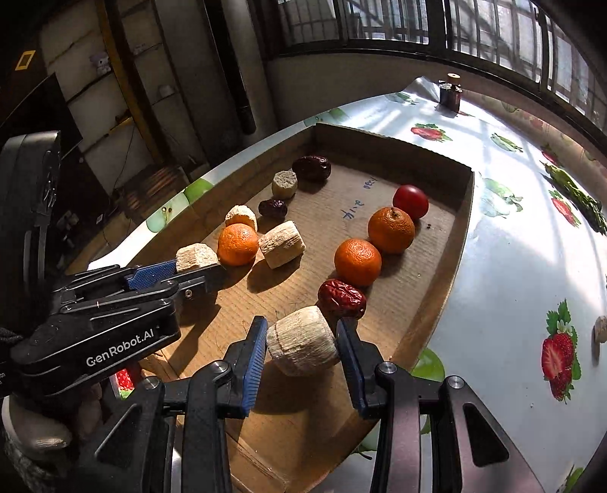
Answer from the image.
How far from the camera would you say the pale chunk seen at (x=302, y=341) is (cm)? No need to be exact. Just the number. 11
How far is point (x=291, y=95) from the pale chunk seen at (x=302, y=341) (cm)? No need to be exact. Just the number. 194
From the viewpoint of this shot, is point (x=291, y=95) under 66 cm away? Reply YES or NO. NO
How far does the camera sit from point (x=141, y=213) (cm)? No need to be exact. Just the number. 90
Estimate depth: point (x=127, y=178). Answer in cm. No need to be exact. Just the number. 145
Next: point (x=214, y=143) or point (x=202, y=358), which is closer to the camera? point (x=202, y=358)
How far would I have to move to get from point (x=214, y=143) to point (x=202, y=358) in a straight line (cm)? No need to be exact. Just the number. 203
